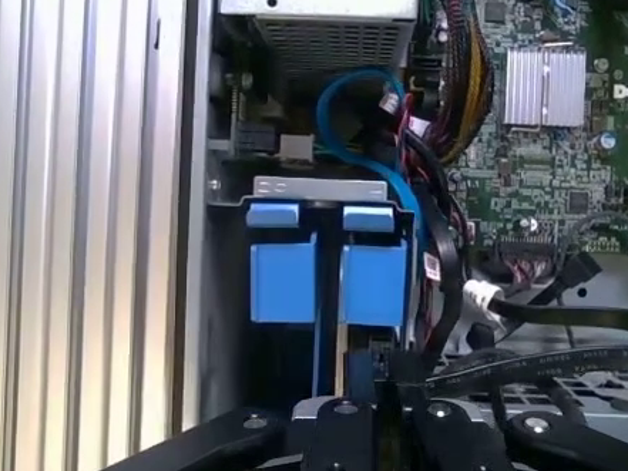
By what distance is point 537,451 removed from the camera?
0.10 metres

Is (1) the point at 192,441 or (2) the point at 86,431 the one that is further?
(2) the point at 86,431

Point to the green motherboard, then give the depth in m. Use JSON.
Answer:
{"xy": [591, 152], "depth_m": 0.307}

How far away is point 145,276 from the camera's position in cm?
35.0

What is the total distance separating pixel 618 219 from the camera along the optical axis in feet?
1.02

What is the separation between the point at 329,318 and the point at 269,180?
0.05 meters

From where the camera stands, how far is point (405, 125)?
0.23 m

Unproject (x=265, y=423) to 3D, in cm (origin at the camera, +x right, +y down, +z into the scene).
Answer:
(-0.9, 3.7, 11.3)

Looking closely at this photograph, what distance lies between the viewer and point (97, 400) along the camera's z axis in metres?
0.36

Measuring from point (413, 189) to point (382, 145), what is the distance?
2.5 cm

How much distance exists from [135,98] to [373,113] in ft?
0.55

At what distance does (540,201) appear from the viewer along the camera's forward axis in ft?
1.02

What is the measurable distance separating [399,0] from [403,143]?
0.07 meters

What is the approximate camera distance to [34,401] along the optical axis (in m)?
0.36

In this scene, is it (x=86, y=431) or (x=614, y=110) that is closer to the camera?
(x=614, y=110)

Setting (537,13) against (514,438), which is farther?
(537,13)

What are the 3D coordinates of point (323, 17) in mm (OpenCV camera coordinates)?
(3, -68, 172)

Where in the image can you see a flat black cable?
(591, 357)

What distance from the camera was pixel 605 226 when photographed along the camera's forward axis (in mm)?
311

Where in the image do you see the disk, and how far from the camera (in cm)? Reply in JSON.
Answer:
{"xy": [308, 282], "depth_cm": 18.6}
